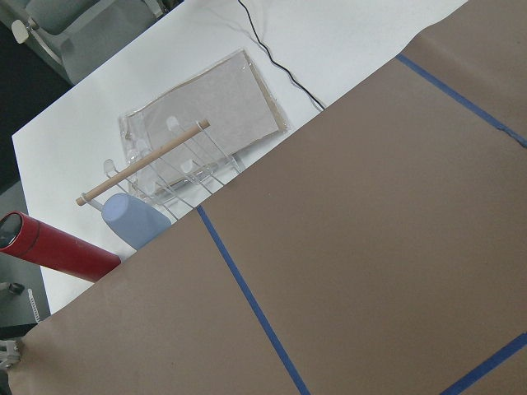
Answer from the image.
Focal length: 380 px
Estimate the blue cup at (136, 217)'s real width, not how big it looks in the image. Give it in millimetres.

69 mm

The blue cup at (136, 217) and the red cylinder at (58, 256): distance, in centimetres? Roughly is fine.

14 cm

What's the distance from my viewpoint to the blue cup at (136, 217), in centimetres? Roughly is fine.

61 cm

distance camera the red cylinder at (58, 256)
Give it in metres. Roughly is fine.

0.60 m

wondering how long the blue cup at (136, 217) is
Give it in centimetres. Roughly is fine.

10 cm

